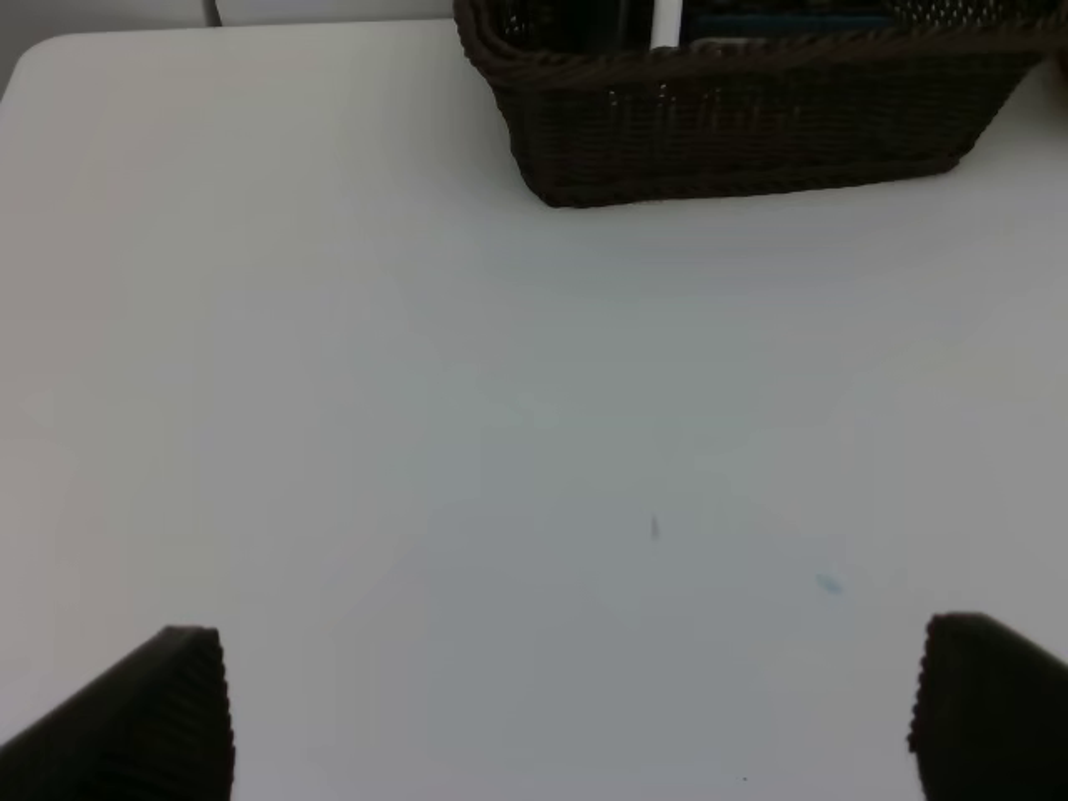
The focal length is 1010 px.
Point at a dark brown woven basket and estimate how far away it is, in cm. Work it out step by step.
Position in the image: (751, 124)
Edges: (498, 103), (1002, 103)
Apparent size = 1002 - 498 = 504 px
Physical size ≈ 24.2 cm
Distance = focal length · physical size / apparent size = 1010 · 24.2 / 504 = 48.5 cm
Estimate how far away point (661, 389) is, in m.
0.461
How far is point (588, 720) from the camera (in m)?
0.375
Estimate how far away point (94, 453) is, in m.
0.445
